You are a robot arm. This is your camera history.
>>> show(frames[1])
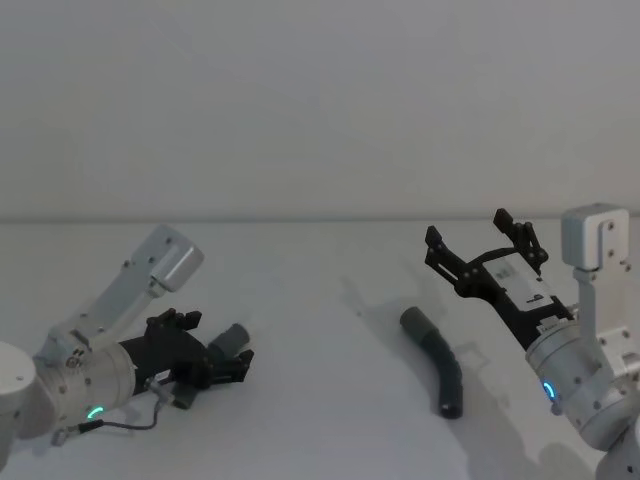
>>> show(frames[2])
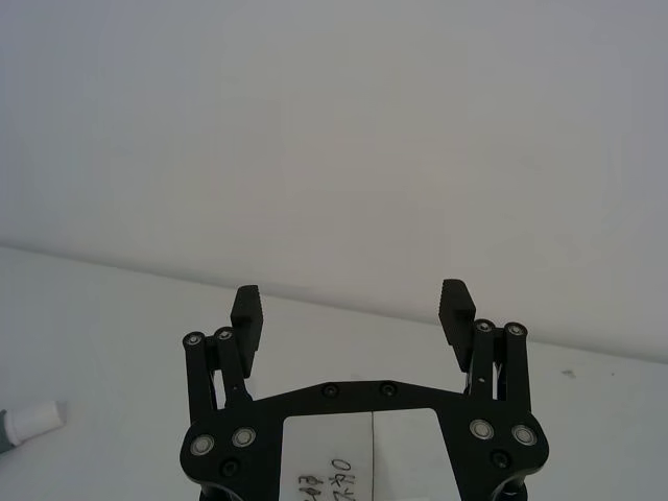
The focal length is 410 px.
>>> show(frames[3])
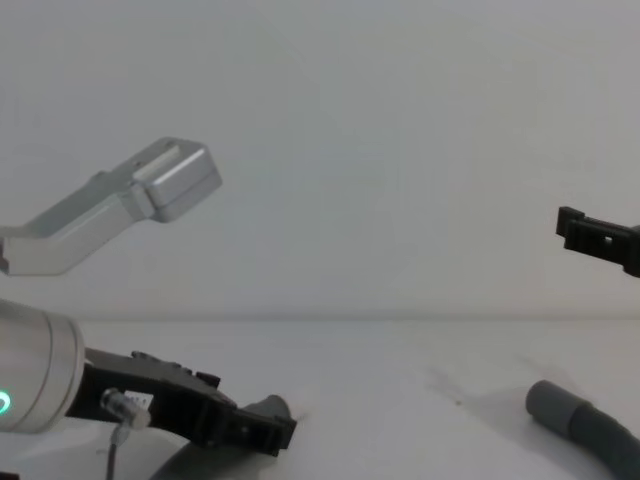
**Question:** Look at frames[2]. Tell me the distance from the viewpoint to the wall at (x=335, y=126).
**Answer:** 36.4 centimeters.

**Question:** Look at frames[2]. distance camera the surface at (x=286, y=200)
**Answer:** 41.4 centimeters.

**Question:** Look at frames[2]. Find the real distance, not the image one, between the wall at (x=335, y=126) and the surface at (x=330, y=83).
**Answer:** 3.6 centimeters.

